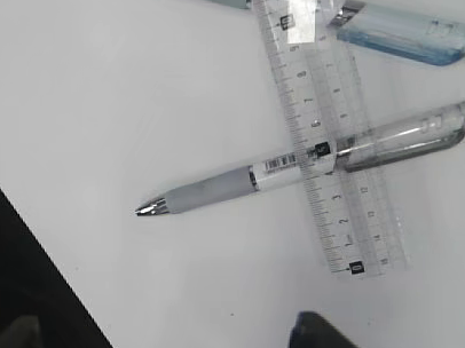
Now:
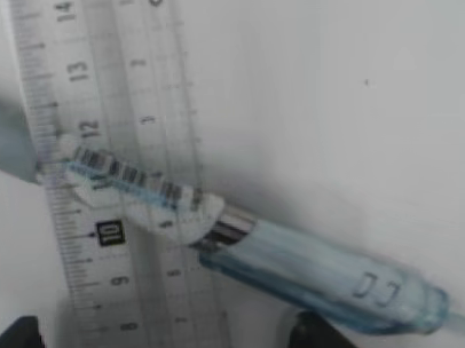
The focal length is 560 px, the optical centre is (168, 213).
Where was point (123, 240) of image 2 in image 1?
[294, 25]
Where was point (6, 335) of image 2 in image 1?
on the gripper
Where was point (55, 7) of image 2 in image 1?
out of view
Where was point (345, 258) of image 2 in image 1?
[419, 15]
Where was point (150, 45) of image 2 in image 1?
out of view
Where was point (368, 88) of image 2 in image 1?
out of view
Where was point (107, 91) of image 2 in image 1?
out of view
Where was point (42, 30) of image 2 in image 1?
out of view
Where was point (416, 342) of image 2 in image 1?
out of view
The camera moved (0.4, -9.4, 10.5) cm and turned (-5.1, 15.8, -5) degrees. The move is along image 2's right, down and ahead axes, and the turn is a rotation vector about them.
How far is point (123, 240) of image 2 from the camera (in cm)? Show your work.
Match in image 1: (294, 25)
Lens distortion: small
Without the rotation = (294, 25) rotated by (5.1, -15.8, 5) degrees = (157, -21)
Parallax in y = -21 − 240 = -261 px
Pixels from centre = -21 − 213 = -234 px
Depth = (focal length × move down − pixels from centre × move ahead) ÷ parallax = (560 × (-9.4) − (-234) × 10.5) ÷ (-261) = (-5264 − (-2457)) ÷ (-261) = -2807 ÷ (-261) = 10.8 cm
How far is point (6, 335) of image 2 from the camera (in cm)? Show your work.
Match in image 1: it moves with the camera, so can't triangulate
Estimated depth ≈ 10.5 cm
